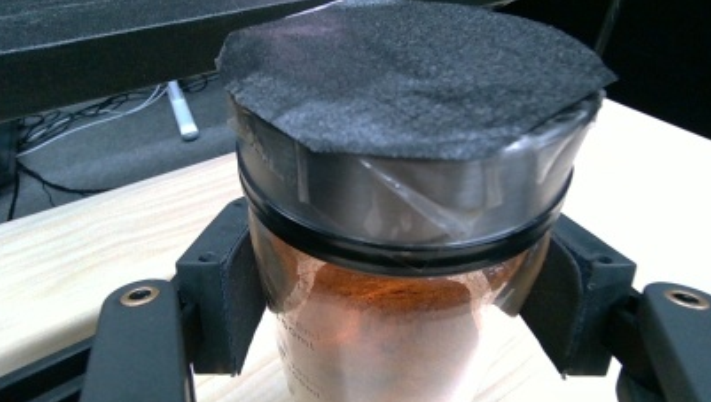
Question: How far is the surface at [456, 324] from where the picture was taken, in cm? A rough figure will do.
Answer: 7 cm

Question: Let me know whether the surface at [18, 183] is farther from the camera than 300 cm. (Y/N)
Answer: N

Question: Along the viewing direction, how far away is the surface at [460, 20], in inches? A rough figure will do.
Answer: 3 in

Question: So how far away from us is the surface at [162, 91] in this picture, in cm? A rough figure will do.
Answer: 195 cm

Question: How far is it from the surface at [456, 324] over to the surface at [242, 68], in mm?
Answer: 56 mm

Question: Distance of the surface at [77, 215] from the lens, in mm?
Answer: 367 mm

